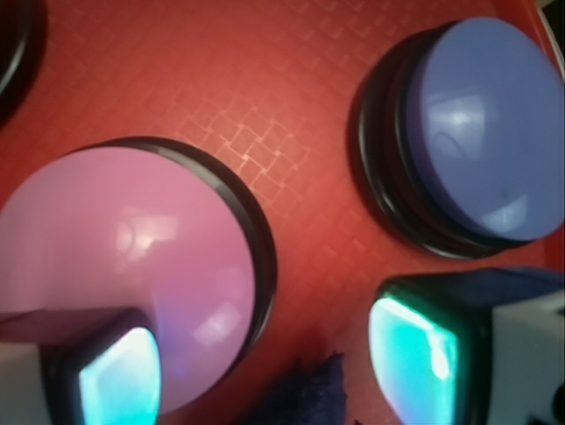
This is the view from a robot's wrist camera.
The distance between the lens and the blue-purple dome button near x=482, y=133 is 0.081 metres.
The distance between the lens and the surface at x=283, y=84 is 0.109 metres.
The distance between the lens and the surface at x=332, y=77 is 0.111 metres.
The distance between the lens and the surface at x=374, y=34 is 0.114 metres.
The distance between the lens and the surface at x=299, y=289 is 0.108 metres.
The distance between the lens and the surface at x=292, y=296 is 0.108 metres.
